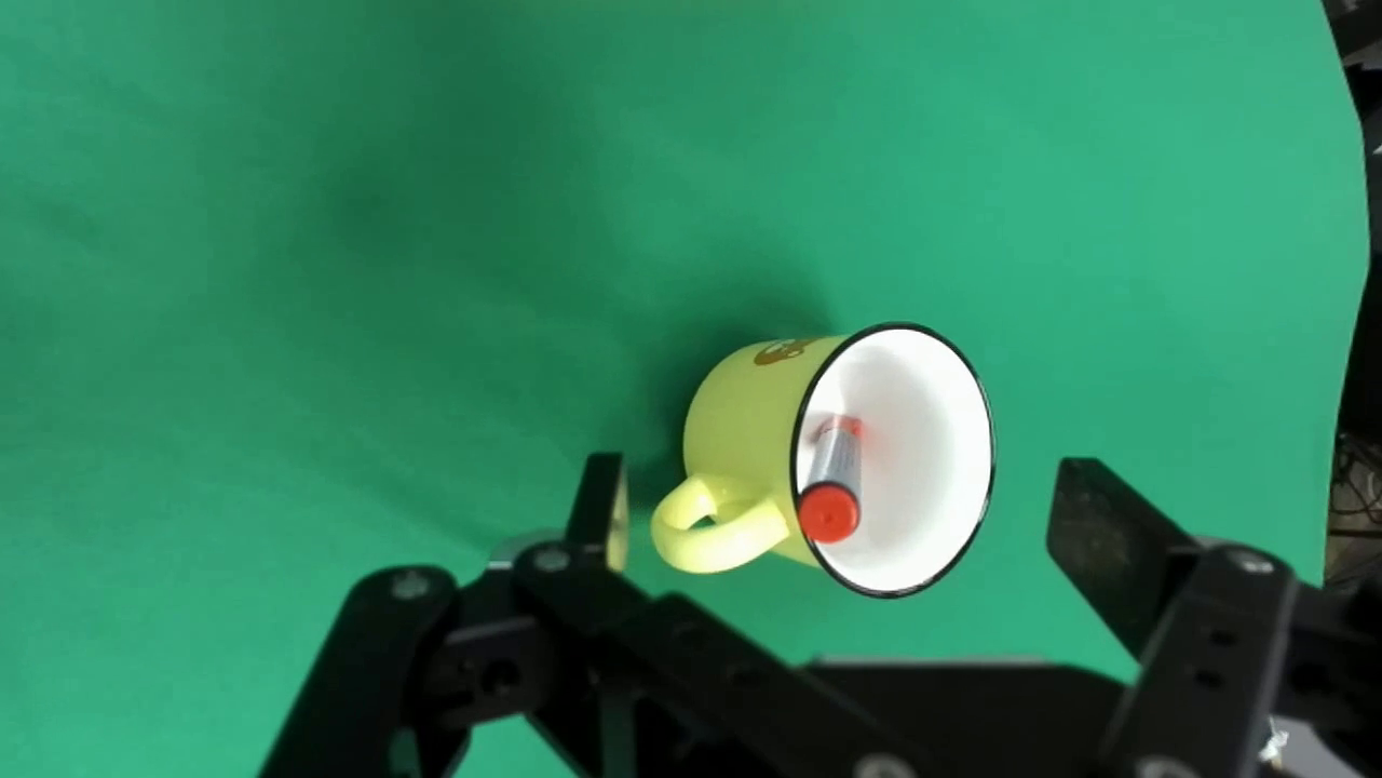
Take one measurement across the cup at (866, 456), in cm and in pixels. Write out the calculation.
Physical span ≈ 11.9 cm
Endpoints: (685, 432), (993, 473)
Span in pixels = √((993 − 685)² + (473 − 432)²) = 311 px
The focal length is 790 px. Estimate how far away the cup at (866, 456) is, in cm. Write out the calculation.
Distance from the camera = focal length × physical span ÷ span in pixels = 790 × 11.9 ÷ 311 = 30.2 cm
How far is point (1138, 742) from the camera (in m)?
0.073
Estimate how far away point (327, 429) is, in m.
0.259
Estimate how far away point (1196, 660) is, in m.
0.088
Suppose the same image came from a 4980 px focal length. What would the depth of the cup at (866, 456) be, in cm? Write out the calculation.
Distance from the camera = focal length × physical span ÷ span in pixels = 4980 × 11.9 ÷ 311 = 190.6 cm
